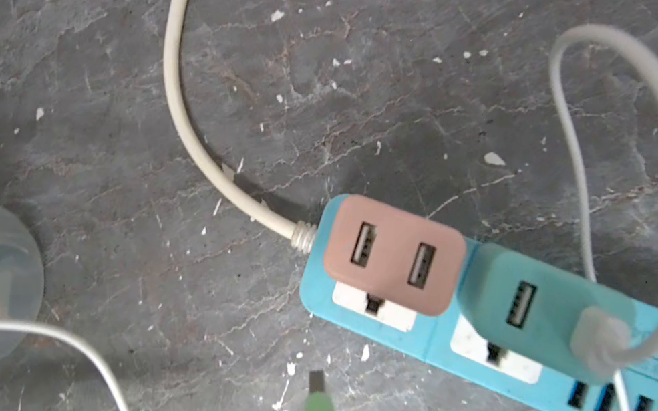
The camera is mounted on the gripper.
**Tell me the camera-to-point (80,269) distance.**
about 23.3 cm

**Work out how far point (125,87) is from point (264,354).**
about 14.6 cm

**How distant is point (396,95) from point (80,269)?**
about 18.0 cm

